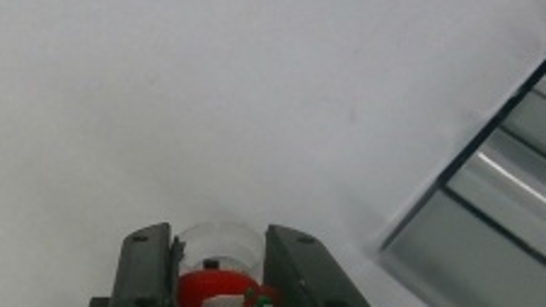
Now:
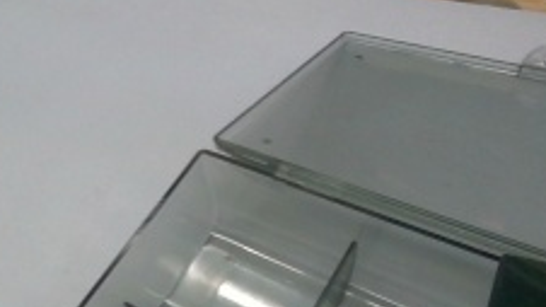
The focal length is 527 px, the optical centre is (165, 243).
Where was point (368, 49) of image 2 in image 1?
out of view
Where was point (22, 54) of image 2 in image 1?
out of view
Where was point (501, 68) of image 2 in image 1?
out of view
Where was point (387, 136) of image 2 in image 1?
out of view
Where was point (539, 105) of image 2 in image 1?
out of view
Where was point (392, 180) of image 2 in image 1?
out of view
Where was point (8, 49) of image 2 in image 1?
out of view
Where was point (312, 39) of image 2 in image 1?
out of view
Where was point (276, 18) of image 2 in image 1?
out of view
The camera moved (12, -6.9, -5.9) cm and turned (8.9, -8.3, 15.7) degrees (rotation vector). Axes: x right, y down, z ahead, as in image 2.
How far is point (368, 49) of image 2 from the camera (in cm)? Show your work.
Match in image 1: out of view, so can't triangulate
Depth: about 26.1 cm
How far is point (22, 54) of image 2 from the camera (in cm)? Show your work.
Match in image 1: out of view, so can't triangulate
Depth: about 33.6 cm
